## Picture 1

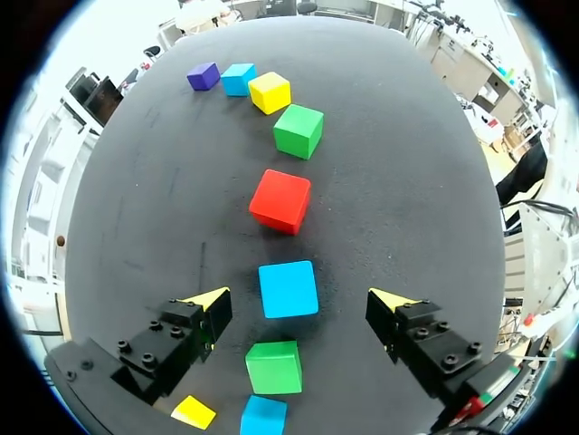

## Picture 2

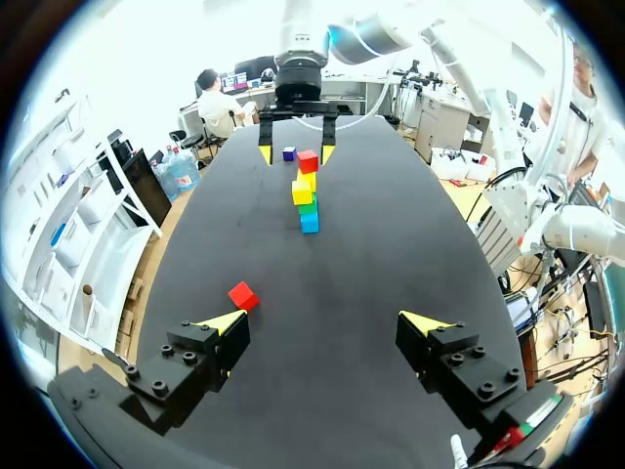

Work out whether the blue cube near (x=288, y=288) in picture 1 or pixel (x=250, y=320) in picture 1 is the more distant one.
Pixel (x=250, y=320) in picture 1
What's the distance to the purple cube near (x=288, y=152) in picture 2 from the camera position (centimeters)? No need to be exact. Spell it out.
Fifty-four centimetres
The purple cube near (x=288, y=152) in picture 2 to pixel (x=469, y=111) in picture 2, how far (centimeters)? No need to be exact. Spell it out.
Two hundred fifteen centimetres
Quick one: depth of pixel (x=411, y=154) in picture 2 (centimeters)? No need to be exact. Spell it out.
Fifty-seven centimetres
